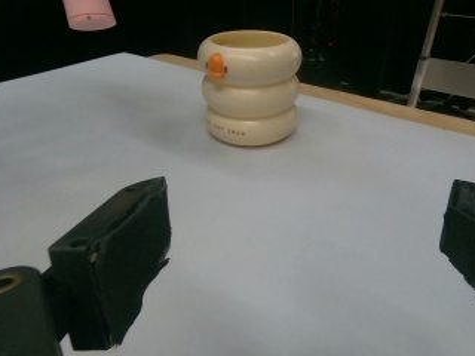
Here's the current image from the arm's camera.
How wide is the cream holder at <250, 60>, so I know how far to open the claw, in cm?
Approximately 9.6 cm.
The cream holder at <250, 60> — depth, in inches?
Approximately 11.2 in.
